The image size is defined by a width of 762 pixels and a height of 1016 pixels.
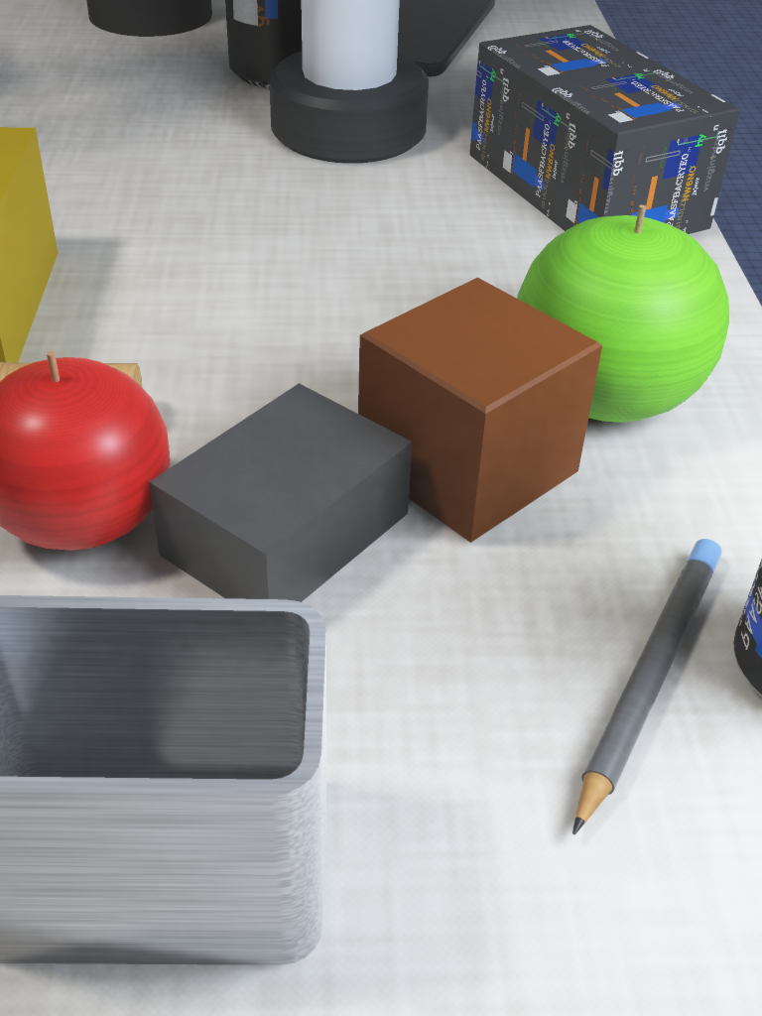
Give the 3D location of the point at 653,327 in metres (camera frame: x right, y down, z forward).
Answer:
(0.097, -0.064, 0.403)

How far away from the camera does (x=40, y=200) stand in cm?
50.8

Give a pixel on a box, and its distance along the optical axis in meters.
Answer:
[598, 130], 0.523 meters

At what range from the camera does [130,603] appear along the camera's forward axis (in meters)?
0.272

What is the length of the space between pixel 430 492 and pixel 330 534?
48 mm

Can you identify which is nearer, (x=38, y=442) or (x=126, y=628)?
(x=126, y=628)

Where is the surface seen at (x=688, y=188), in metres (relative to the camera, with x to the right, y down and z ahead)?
(0.150, -0.157, 0.553)

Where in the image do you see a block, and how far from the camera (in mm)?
(282, 498), 364 mm

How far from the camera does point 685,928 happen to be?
293 millimetres

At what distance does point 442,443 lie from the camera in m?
0.384

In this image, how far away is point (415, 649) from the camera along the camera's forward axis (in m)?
0.362

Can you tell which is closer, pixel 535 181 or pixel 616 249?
pixel 616 249

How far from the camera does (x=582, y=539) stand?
403 mm

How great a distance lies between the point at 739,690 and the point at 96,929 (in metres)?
0.203

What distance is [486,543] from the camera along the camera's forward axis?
0.400m

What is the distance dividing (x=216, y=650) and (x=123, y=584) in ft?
0.356

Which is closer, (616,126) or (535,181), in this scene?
(616,126)

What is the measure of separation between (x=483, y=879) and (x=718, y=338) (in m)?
0.223

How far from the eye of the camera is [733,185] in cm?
263.1
